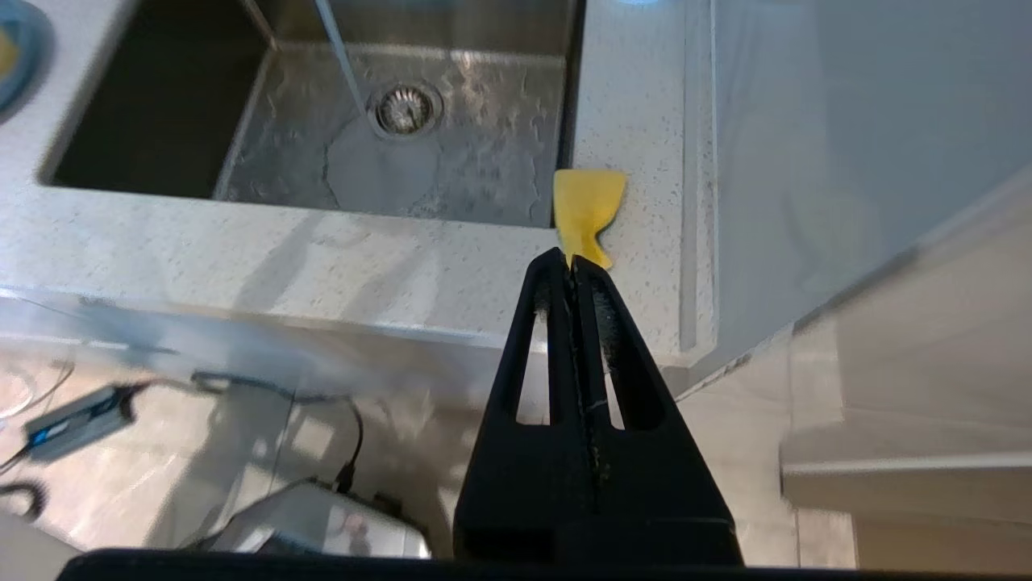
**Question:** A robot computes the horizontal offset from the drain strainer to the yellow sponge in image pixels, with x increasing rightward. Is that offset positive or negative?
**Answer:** positive

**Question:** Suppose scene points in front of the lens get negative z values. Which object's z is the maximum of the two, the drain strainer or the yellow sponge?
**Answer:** the yellow sponge

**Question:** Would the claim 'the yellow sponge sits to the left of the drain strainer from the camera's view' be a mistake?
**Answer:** yes

